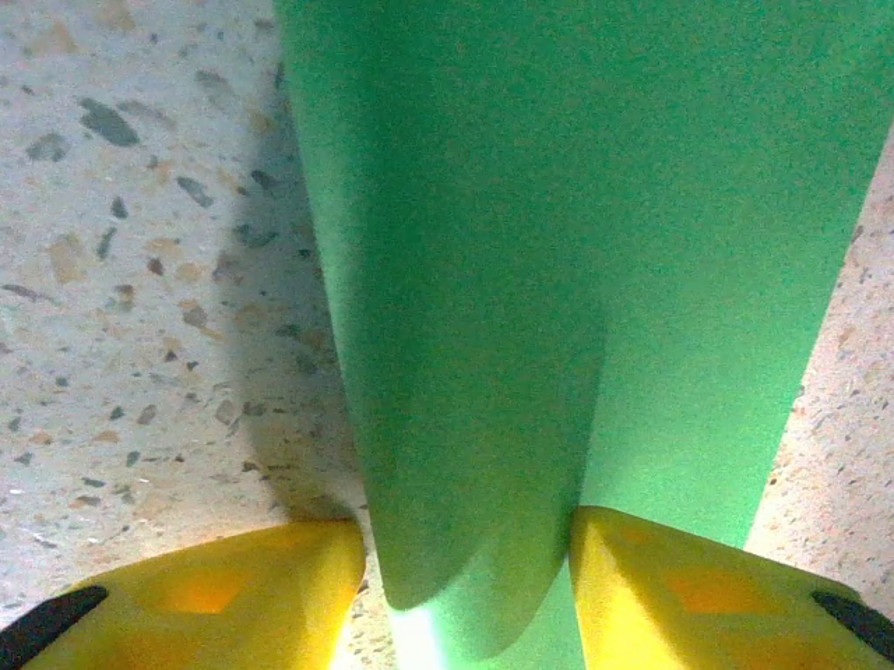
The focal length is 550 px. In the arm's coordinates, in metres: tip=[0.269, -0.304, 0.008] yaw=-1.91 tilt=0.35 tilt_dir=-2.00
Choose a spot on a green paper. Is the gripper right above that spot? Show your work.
Green paper: pixel (576, 201)
Going straight down, the gripper lands at: (454, 533)
Gap right in the picture ≈ 0.016 m
Gap up in the picture ≈ 0.057 m
Picture right, in the arm's axes = (cos(yaw), sin(yaw)) = (cos(-1.91), sin(-1.91)) = (-0.333, -0.943)
Picture up, in the arm's axes = (-sin(yaw), cos(yaw)) = (0.943, -0.333)
Move = gap right × picture right + gap up × picture up = 0.016 × (-0.333, -0.943) + 0.057 × (0.943, -0.333) = (0.048, -0.034) m
New position = tip + move = (0.269, -0.304) + (0.048, -0.034) = (0.317, -0.338) m
Length of the move = √(0.048² + (-0.034)²) = 0.059 m
Lined up (within 0.02 m)? 0.059 ≥ 0.02, so no
